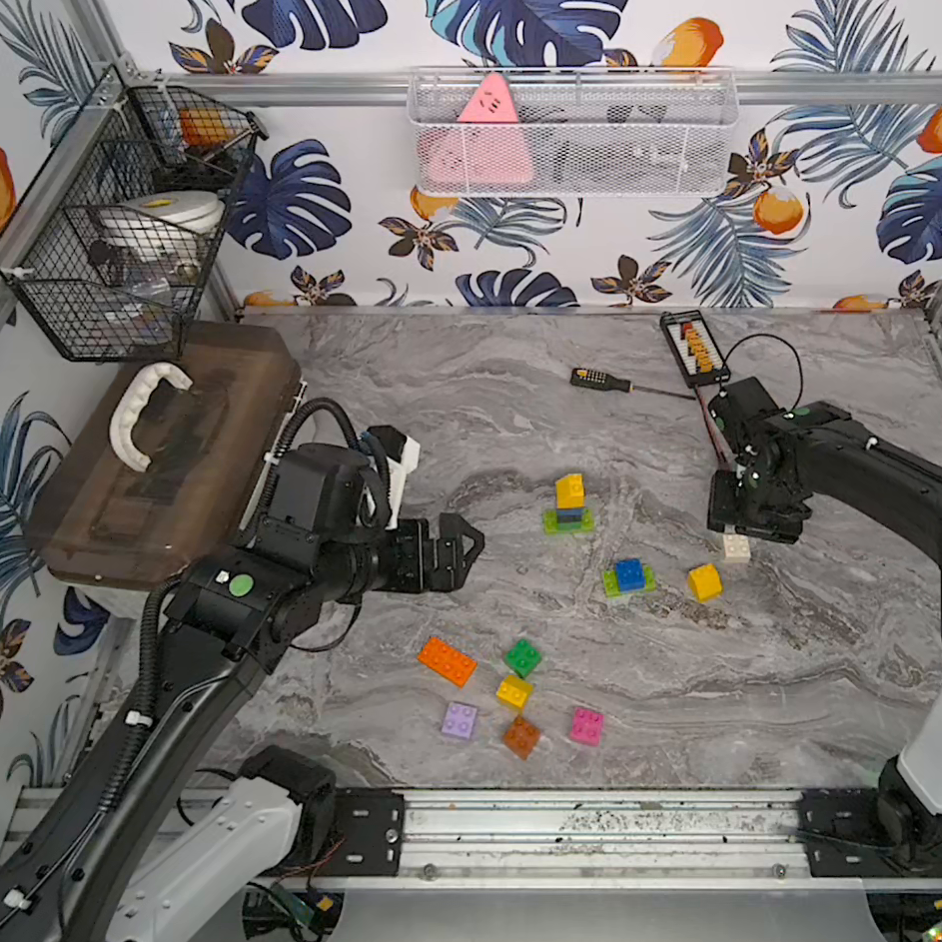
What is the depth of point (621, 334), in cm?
120.8
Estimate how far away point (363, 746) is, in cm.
81.9
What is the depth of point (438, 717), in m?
0.831
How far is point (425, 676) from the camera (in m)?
0.868
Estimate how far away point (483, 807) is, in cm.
78.8
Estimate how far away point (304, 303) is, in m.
1.274
